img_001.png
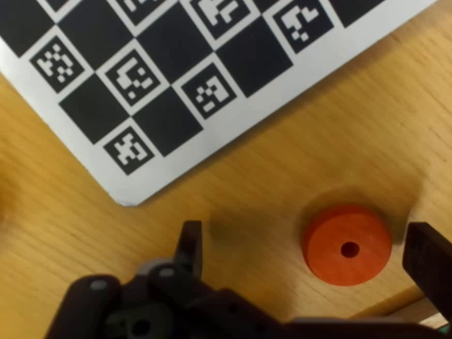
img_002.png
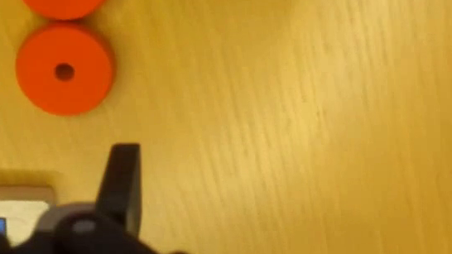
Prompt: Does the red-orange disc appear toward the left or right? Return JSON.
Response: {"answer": "left"}

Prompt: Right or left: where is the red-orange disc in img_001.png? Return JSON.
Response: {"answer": "right"}

